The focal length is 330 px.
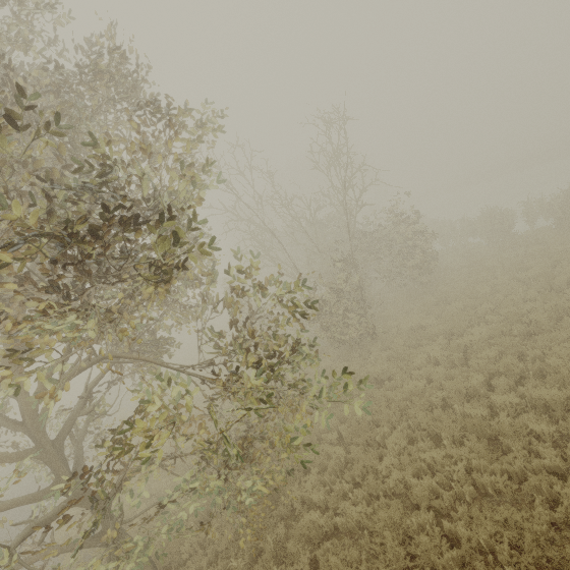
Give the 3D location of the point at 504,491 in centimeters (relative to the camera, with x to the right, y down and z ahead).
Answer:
(418, 394, 635)

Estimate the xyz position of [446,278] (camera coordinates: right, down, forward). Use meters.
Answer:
(8.34, -0.34, 17.23)

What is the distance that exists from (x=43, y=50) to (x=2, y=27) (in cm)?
252

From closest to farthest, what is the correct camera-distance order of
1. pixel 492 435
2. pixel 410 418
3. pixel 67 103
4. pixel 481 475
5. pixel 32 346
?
pixel 32 346 → pixel 67 103 → pixel 481 475 → pixel 492 435 → pixel 410 418

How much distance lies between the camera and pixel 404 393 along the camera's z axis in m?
10.0

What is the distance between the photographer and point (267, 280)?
5474 millimetres

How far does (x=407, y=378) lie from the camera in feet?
35.4

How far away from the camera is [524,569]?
4946 mm

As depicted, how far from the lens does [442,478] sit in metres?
7.03

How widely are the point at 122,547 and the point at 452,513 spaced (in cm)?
577

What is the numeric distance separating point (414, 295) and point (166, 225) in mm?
16650

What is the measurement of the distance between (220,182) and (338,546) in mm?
6992

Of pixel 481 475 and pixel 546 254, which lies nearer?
pixel 481 475

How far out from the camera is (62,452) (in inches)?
259

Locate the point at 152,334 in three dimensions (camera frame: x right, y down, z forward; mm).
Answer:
(-3619, 1342, 8705)

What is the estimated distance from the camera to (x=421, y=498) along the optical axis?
6788mm

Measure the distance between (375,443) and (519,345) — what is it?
17.3 ft

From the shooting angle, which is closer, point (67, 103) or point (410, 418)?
point (67, 103)

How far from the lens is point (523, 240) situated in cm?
1728

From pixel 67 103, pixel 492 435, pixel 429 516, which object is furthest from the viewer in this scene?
pixel 492 435

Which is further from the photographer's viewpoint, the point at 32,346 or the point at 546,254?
the point at 546,254

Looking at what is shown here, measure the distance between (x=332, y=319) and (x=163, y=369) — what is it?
17410 millimetres

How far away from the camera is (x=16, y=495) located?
15139mm
